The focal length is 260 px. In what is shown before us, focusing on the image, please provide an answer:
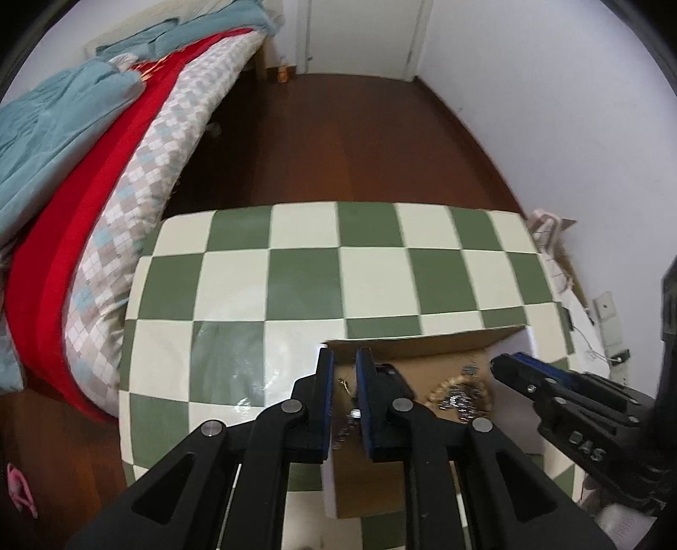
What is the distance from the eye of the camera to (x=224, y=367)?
0.213 meters

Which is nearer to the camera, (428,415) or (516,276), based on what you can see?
(428,415)

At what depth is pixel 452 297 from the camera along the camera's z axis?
0.266 meters

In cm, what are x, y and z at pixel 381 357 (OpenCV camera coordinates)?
(3.4, 5.9, 21.0)

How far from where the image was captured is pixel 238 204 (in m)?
0.856

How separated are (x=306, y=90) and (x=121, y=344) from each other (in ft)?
5.767

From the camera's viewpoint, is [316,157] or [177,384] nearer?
[177,384]

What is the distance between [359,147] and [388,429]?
120.8 cm

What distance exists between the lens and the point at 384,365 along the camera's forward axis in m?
0.202

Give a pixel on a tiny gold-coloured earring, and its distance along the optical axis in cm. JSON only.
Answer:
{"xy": [345, 385], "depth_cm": 21.4}

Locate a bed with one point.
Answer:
[85,178]

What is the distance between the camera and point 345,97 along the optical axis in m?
1.322

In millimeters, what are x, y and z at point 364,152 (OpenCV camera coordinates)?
(109, -603, 1051)

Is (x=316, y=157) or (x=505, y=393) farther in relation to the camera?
(x=316, y=157)

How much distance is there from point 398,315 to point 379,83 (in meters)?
2.046

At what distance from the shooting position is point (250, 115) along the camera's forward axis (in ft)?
3.769

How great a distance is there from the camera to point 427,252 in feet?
0.943

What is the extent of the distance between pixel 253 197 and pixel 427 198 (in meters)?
0.679

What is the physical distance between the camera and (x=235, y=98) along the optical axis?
1.257 meters
